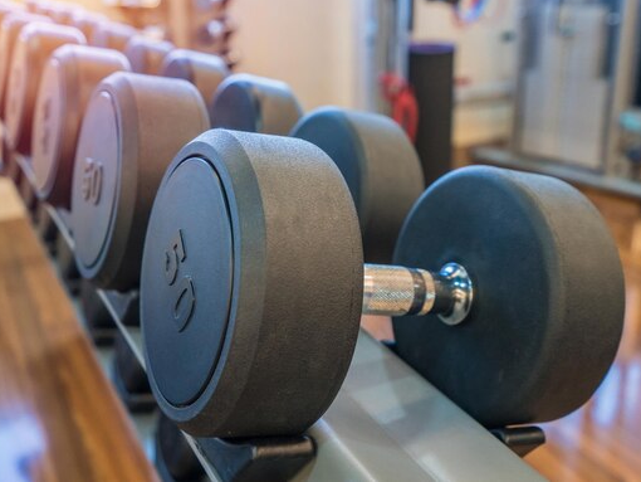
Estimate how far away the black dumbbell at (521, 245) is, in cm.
58.3
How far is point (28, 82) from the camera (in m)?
1.196
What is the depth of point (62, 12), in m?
1.736
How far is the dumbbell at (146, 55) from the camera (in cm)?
117.4
